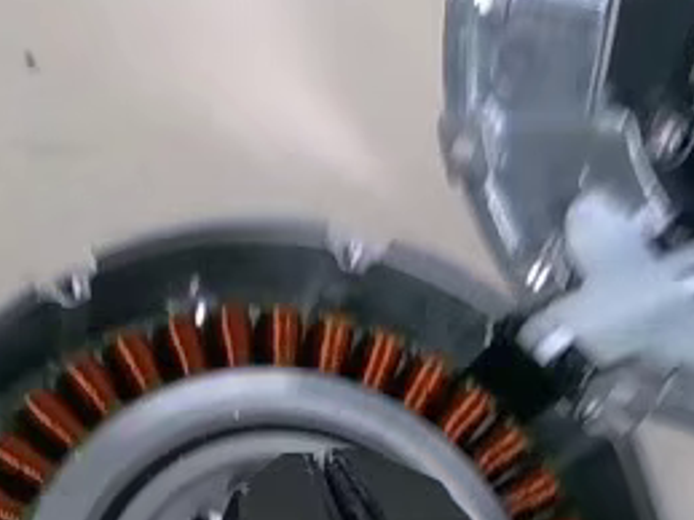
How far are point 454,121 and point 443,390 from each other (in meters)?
0.031

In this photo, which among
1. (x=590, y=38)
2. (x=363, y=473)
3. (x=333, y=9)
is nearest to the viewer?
(x=363, y=473)

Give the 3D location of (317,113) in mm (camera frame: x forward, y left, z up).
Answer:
(165, 5, 22)

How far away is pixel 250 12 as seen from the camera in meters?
0.170

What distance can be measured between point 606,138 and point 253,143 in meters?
0.059

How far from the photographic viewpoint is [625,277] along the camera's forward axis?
0.390 feet

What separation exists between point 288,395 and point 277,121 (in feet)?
0.183

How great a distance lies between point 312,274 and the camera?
12.5 centimetres

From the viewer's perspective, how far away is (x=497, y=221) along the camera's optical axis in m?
0.122

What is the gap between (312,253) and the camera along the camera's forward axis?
124mm

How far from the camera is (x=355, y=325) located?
12.8 cm

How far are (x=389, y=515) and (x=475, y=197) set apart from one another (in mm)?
51

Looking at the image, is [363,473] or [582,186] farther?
[582,186]

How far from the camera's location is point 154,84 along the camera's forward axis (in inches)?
6.27

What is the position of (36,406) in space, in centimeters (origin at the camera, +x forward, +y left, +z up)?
(11.2, 3.4, -1.6)

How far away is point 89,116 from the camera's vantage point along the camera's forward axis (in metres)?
0.154

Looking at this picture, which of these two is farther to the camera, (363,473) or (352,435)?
(352,435)

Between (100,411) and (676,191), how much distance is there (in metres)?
0.065

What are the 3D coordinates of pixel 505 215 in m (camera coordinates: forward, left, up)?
(0.122, -0.017, 0.005)

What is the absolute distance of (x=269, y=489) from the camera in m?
0.086

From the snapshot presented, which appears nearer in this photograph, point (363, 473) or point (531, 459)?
point (363, 473)

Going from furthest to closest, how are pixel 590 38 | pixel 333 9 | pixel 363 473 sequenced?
pixel 333 9 → pixel 590 38 → pixel 363 473

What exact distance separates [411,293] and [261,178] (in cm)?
3.9
